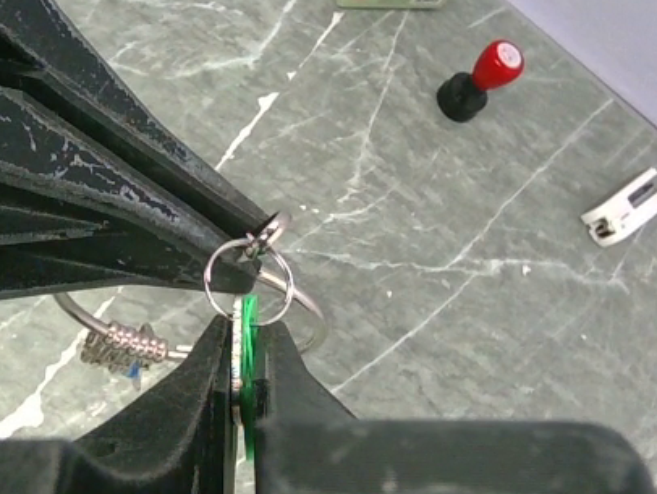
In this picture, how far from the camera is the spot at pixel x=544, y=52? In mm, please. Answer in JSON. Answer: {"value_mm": 671}
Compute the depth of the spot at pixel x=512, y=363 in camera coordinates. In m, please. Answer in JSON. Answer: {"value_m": 0.521}
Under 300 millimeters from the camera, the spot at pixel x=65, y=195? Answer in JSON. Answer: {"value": true}
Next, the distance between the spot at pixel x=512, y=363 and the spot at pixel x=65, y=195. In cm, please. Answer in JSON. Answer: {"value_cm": 46.7}
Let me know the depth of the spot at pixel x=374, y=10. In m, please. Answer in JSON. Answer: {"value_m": 0.587}
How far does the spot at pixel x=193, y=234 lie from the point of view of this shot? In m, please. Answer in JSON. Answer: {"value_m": 0.131}
